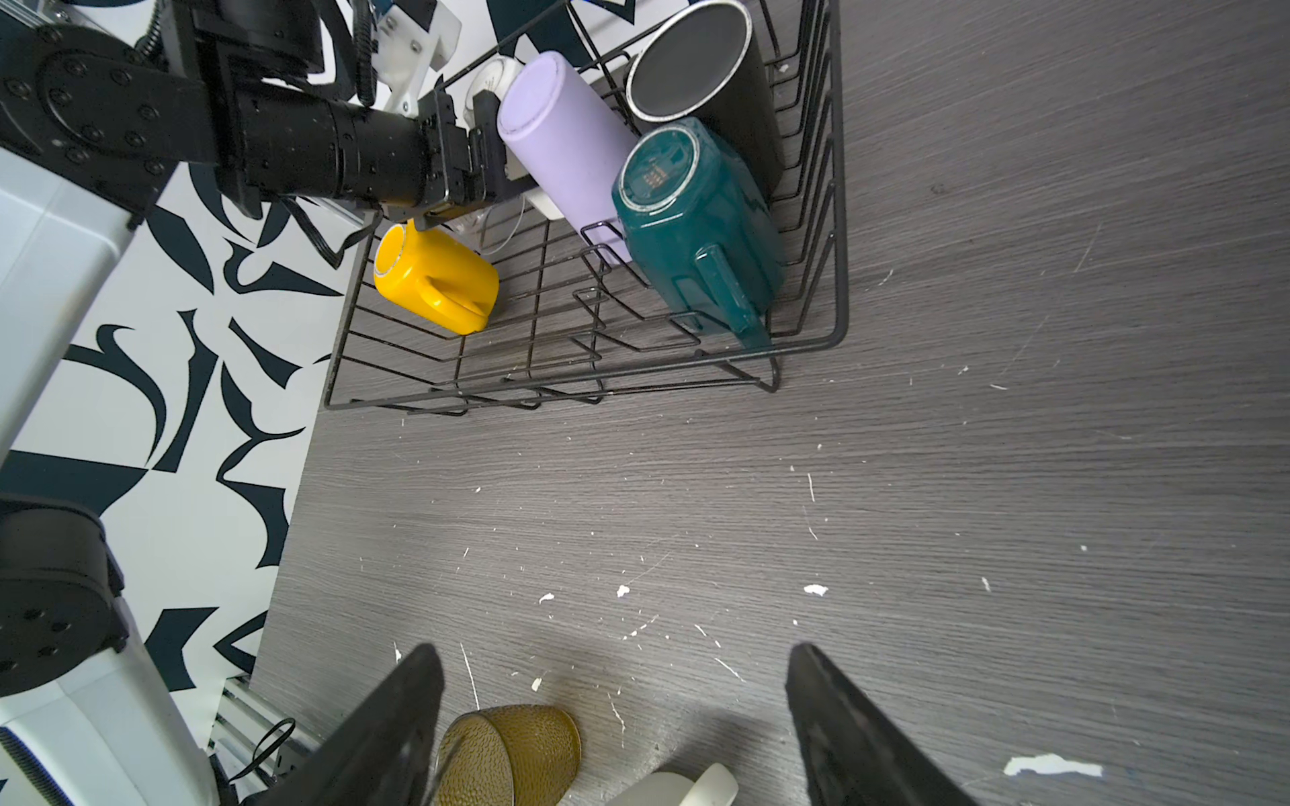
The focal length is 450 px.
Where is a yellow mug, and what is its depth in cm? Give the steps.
Position in the image: (432, 275)
Endpoints: (418, 314), (454, 240)
Size in pixels = √((454 - 418)² + (314 - 240)²) = 82 px
Actual size ≈ 7.3 cm
Depth = focal length · actual size / size in pixels = 450 · 7.3 / 82 = 40.1 cm
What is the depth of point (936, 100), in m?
0.308
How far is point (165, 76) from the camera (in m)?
0.217
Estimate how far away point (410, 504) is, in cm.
50.9
